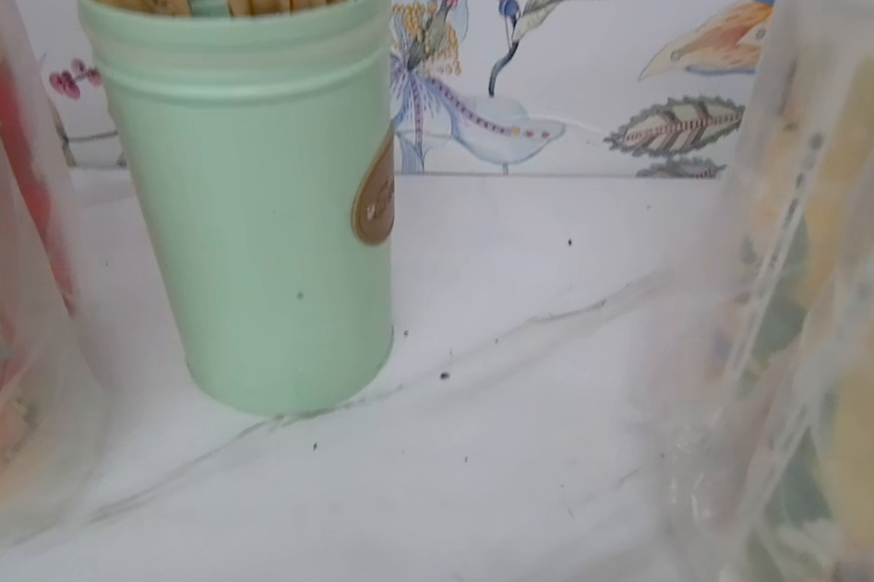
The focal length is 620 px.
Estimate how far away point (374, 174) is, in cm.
23.2
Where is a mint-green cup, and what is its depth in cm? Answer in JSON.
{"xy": [250, 106], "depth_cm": 18.5}
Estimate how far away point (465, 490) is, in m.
0.26
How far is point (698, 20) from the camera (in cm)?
42.0
